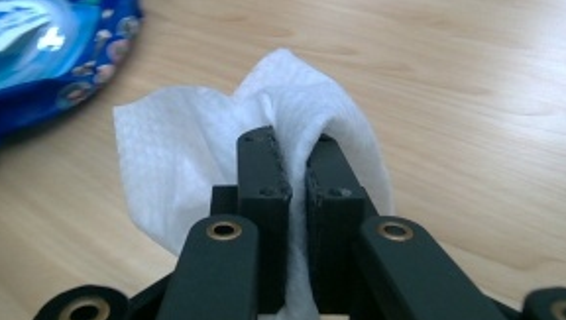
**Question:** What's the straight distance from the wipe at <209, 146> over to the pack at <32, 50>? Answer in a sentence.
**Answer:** As the crow flies, the wipe at <209, 146> to the pack at <32, 50> is 20.5 cm.

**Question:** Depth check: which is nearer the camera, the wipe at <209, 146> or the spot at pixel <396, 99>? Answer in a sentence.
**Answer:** Of the wipe at <209, 146> and the spot at pixel <396, 99>, the lower depth value goes to the wipe at <209, 146>.

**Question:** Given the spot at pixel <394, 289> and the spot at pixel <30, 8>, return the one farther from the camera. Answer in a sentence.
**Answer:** Comparing the spot at pixel <394, 289> with the spot at pixel <30, 8>, the object at greater depth is the spot at pixel <30, 8>.

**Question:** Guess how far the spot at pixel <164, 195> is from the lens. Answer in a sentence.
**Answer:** From the viewpoint of this photo, the spot at pixel <164, 195> is 13.0 cm away.

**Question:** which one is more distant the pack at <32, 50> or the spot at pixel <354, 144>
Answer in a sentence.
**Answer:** Measured from the camera, the farther of the pack at <32, 50> and the spot at pixel <354, 144> is the pack at <32, 50>.

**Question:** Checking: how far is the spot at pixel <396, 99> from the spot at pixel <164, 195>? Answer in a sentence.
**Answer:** Measured point to point, the spot at pixel <396, 99> and the spot at pixel <164, 195> are 17.1 cm apart.

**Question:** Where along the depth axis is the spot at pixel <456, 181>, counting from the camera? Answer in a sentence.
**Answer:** Along the camera's viewing axis, the spot at pixel <456, 181> is 21.8 cm out.

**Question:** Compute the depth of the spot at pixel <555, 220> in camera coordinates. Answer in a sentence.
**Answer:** The spot at pixel <555, 220> sits 20.3 cm from the camera.

